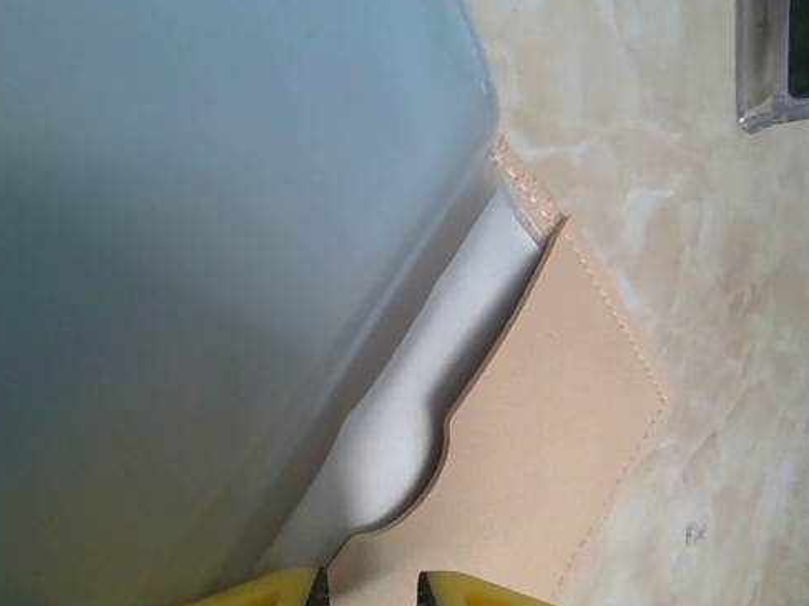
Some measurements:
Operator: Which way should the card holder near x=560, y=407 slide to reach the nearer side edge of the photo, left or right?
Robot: Right
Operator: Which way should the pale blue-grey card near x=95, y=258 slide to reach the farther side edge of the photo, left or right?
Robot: Right
